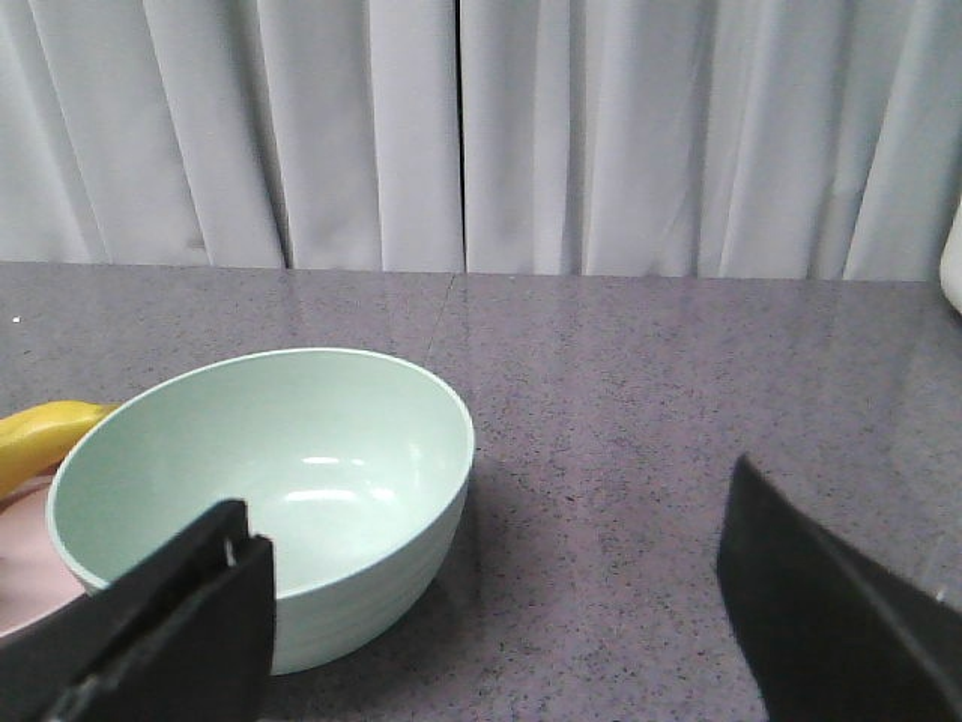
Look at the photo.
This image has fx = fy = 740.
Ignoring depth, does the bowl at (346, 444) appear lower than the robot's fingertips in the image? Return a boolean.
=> false
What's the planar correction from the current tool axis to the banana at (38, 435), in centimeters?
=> left 27.8 cm / down 14.6 cm
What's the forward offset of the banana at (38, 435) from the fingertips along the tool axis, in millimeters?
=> 316 mm
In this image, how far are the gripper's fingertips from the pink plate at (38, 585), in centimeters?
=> 39.8 cm
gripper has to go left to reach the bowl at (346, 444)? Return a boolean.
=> true
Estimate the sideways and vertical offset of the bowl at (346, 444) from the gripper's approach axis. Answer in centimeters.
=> left 8.5 cm / down 14.7 cm
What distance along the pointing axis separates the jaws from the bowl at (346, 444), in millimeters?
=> 306 mm
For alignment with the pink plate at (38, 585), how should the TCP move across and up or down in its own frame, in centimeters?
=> left 24.7 cm / down 19.9 cm
